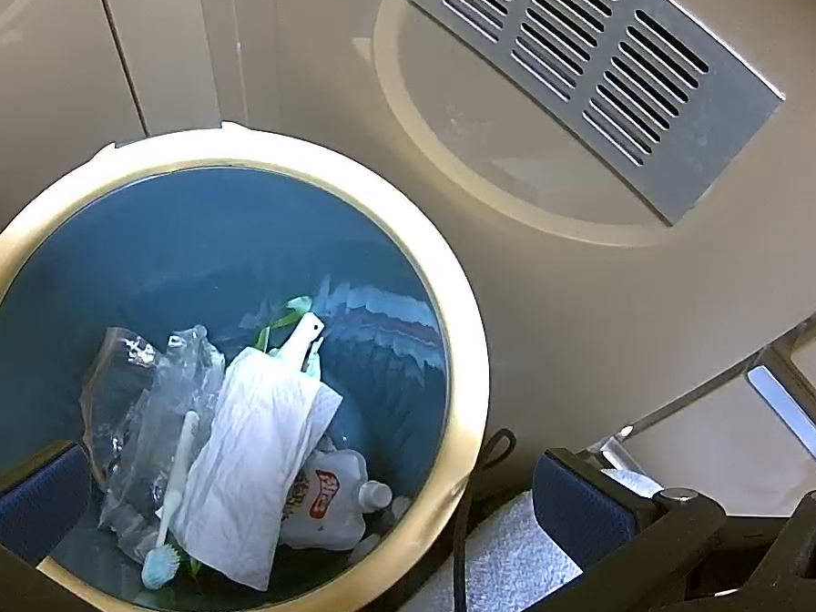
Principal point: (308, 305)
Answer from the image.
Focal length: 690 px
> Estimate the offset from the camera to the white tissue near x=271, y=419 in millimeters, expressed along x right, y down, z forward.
(-25, 85, 433)
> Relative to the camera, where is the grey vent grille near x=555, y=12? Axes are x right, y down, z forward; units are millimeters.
(89, -100, 226)
